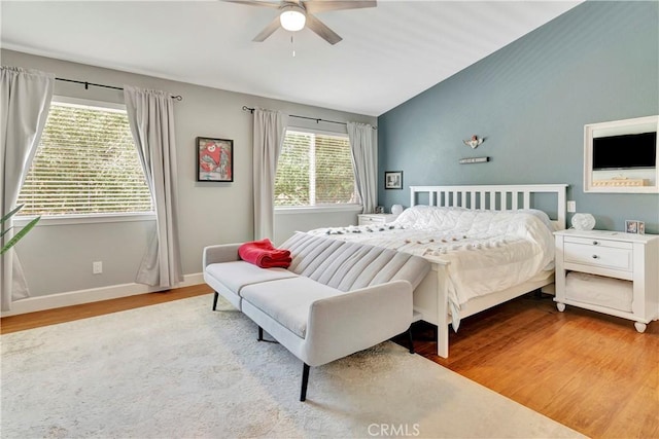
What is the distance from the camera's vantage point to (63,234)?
11.4 feet

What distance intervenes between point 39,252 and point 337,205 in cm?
380

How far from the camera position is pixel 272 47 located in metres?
3.58

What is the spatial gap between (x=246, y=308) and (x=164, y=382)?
0.68m

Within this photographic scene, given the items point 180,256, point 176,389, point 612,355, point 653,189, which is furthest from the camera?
point 180,256

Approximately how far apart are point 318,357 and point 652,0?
4205mm

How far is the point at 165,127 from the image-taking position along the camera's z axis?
12.7 feet

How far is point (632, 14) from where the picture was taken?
123 inches

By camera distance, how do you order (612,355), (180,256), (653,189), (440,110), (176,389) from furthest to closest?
1. (440,110)
2. (180,256)
3. (653,189)
4. (612,355)
5. (176,389)

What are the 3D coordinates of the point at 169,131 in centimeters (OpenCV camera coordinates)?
(-186, -103, 390)

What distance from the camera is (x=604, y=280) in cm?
311

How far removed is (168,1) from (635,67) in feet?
13.8

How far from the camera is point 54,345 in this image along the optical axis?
2.58m

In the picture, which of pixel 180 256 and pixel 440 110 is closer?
pixel 180 256

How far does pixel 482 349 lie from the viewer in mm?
2523

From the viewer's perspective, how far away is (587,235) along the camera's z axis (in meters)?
3.09

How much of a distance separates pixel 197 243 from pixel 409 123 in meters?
3.68

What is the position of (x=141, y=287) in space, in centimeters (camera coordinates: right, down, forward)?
(-219, 79, 390)

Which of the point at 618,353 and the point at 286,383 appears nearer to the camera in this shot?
the point at 286,383

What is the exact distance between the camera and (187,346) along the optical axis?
2557mm

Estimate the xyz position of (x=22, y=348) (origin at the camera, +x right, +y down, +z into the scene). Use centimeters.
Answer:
(-233, 98, 254)

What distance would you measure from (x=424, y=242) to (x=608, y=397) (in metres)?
1.57

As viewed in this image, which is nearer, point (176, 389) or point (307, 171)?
point (176, 389)
